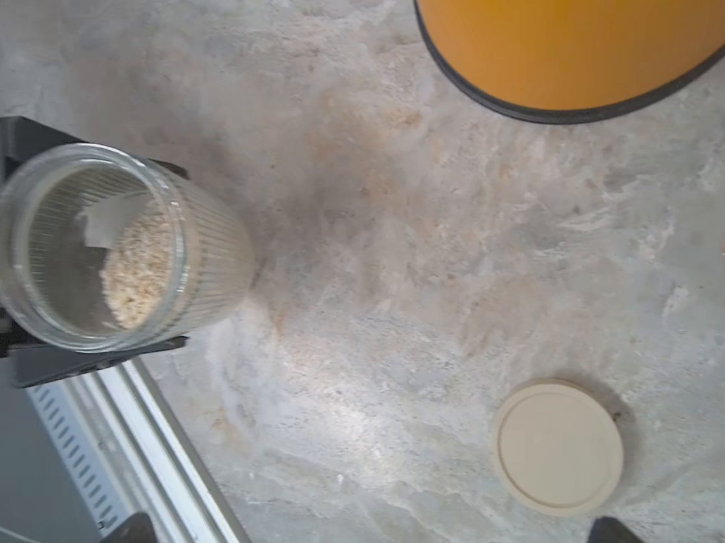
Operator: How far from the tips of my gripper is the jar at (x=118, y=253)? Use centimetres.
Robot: Around 18.5 cm, I'd say.
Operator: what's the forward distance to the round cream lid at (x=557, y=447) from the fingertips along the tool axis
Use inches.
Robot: Still 6.0 in.
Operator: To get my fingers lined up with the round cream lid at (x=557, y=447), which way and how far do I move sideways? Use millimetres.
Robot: 121 mm right to line up with the round cream lid at (x=557, y=447).
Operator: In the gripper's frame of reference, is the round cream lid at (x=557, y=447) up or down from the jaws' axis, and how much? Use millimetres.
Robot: The up/down offset of the round cream lid at (x=557, y=447) from the tool axis, in gripper coordinates, is 132 mm down.
